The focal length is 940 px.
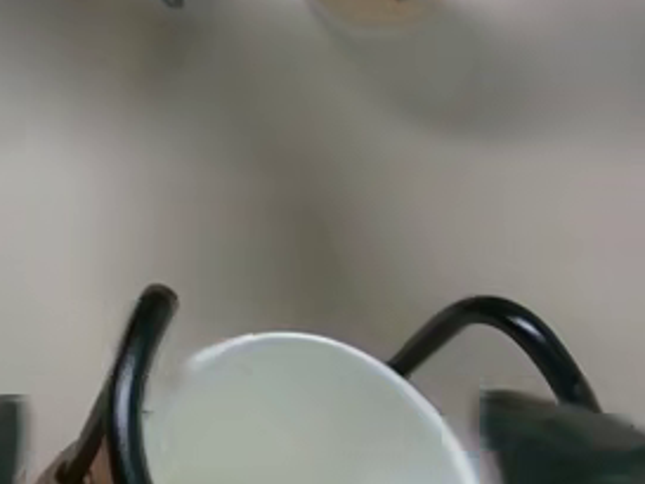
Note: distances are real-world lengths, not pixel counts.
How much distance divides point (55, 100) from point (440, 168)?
14.4 cm

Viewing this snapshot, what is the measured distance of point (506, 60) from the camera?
0.41 m

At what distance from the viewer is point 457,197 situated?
14.17 inches

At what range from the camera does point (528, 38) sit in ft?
1.40

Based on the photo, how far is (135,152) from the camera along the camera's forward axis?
0.32m

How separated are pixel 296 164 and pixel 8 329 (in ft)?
0.40

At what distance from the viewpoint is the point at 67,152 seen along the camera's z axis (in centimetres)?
30.4

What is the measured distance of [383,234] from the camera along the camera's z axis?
0.34m

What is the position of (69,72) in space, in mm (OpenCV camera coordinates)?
(-88, -59, 322)

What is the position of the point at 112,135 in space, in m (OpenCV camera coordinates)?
(-0.071, -0.036, 0.315)

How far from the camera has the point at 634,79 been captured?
17.38 inches

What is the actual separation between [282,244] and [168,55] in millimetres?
85

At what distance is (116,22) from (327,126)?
86mm

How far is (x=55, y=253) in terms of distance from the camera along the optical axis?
11.14 inches

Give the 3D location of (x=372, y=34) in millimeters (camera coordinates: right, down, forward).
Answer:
(18, -82, 391)

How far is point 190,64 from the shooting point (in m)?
0.34

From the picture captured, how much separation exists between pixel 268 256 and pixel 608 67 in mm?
204
